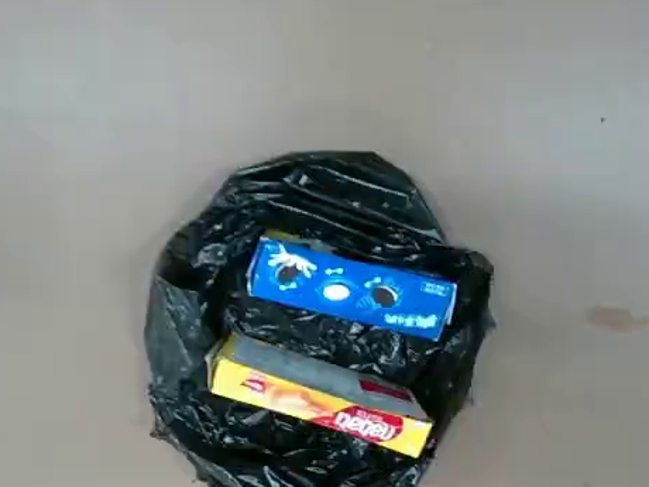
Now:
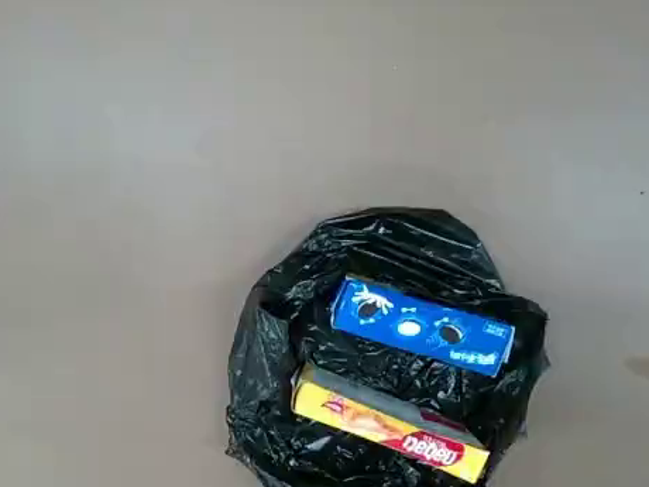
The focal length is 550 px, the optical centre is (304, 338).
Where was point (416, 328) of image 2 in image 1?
[345, 291]
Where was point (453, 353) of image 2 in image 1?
[388, 317]
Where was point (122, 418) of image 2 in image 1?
[39, 402]
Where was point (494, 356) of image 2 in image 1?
[435, 317]
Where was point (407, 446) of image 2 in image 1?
[339, 423]
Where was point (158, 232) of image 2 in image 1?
[51, 195]
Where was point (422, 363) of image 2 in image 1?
[361, 326]
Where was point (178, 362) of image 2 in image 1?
[92, 339]
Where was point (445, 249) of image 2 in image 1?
[375, 198]
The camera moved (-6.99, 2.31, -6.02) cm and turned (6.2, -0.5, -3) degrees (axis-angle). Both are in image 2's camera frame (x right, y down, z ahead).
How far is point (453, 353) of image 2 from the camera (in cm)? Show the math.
Match in image 1: (388, 317)
Lens distortion: small
Without the rotation = (388, 317) rotated by (-6.2, 0.5, 3) degrees = (393, 381)
Parallax in x = 393 - 453 = -60 px
Pixels from centre = 393 - 304 = 89 px
Depth = (focal length * move right - pixels from centre * move ahead) / parallax = (550 * (-6.99) - 89 * (-6.02)) / (-60) = (-3844.5 - (-535.78)) / (-60) = -3308.72 / (-60) = 55.1 cm
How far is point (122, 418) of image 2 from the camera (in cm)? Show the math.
Match in image 1: (39, 402)
Lens distortion: small
Without the rotation = (39, 402) rotated by (-6.2, 0.5, 3) degrees = (36, 449)
Parallax in x = 36 - 122 = -86 px
Pixels from centre = 36 - 304 = -268 px
Depth = (focal length * move right - pixels from centre * move ahead) / parallax = (550 * (-6.99) - (-268) * (-6.02)) / (-86) = (-3844.5 - 1613.36) / (-86) = -5457.86 / (-86) = 63.5 cm
